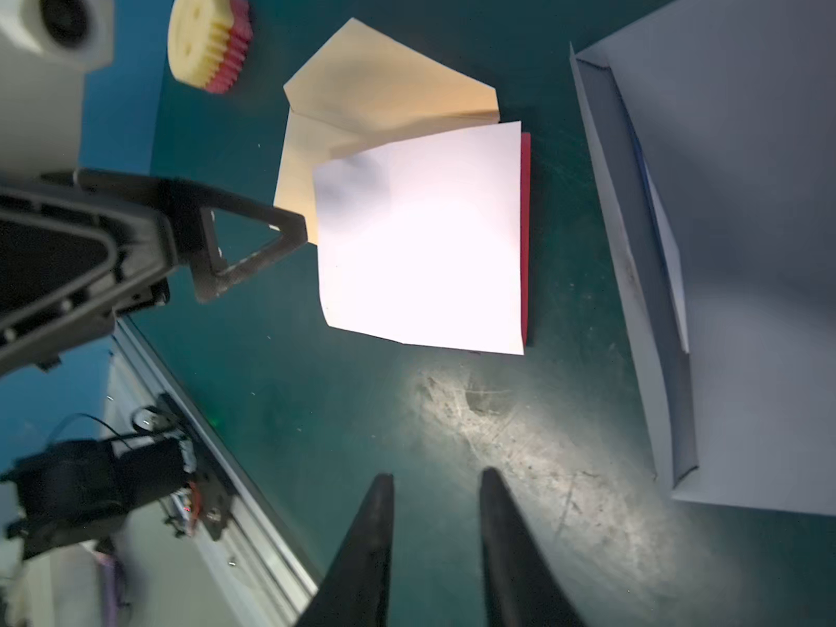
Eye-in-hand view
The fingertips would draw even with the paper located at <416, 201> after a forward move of 19.0 cm.
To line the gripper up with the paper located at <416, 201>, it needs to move 0.9 cm to the left.
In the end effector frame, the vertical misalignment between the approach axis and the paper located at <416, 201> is 3.1 cm up.
